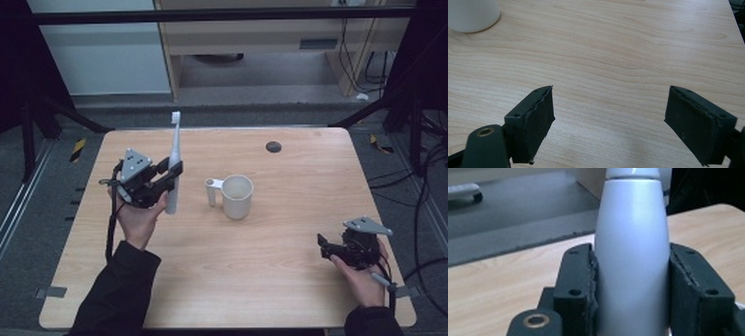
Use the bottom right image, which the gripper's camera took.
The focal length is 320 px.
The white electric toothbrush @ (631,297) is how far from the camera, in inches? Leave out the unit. 3.7
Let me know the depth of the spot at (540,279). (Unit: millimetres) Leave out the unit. 431
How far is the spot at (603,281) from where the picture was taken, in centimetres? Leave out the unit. 9.6
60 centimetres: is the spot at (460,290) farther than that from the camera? no
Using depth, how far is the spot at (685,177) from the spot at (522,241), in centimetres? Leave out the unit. 86.3
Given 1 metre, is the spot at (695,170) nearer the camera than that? no
